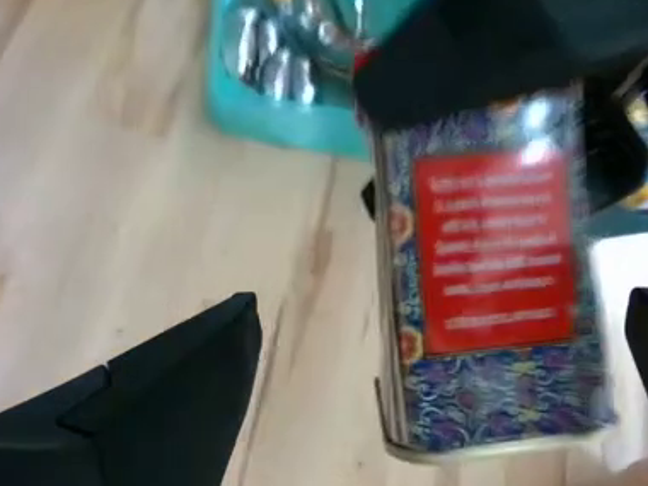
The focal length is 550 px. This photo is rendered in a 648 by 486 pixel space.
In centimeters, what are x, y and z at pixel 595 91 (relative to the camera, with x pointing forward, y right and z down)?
(16.2, 8.5, -4.7)

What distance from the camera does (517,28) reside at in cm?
8.8

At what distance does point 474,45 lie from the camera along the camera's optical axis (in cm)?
9.1

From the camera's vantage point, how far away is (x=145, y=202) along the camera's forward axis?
12.46 inches

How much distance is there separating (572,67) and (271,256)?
26.1 cm

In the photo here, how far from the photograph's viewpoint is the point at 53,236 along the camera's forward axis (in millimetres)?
295

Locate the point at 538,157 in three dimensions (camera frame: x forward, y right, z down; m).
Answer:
(0.105, 0.042, -0.017)

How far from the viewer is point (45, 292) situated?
28.7 cm

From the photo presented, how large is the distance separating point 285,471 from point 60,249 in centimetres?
16.2

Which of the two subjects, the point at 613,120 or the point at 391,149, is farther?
the point at 613,120

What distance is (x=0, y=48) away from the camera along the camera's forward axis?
308 mm

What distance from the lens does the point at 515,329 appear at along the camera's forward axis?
103mm

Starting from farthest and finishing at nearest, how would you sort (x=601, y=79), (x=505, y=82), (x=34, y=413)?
(x=601, y=79), (x=505, y=82), (x=34, y=413)

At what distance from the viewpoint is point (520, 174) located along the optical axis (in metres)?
0.10

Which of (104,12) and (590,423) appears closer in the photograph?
(590,423)

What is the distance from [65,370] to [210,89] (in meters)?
0.16

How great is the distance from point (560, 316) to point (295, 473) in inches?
9.59

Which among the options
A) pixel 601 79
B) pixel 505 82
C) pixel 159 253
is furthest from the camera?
pixel 159 253

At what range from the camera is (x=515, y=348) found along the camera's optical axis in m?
0.10

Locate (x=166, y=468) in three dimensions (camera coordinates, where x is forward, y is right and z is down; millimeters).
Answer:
(77, -20, 29)

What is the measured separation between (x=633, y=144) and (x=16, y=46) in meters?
0.30

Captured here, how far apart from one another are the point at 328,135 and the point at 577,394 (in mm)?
258

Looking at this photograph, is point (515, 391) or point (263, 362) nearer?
point (515, 391)
